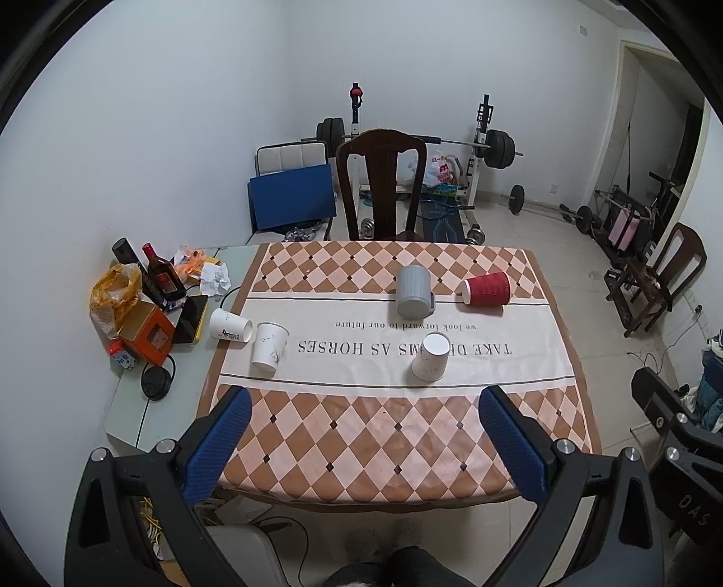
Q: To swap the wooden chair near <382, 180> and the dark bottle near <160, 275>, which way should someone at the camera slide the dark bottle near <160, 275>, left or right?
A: Right.
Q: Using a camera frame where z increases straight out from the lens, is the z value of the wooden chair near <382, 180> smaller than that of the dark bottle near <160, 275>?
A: No.
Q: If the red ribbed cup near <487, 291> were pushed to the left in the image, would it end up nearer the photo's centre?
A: Yes.
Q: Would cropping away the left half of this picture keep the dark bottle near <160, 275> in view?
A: No.
